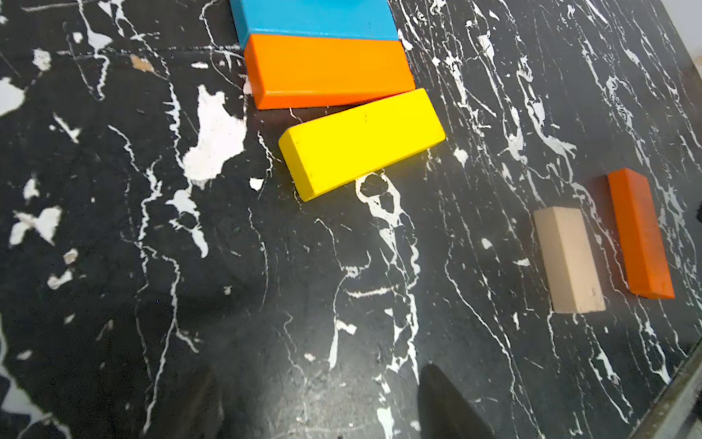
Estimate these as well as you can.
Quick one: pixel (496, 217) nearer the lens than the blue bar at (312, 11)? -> no
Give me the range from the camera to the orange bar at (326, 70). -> around 162 millimetres
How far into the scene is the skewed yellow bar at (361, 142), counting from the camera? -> around 163 millimetres
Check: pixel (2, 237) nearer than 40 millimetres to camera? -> no
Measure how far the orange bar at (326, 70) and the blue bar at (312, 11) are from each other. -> around 31 millimetres
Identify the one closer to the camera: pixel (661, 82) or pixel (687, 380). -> pixel (687, 380)
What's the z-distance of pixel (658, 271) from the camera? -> around 275 millimetres
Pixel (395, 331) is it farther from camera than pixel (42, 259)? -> yes
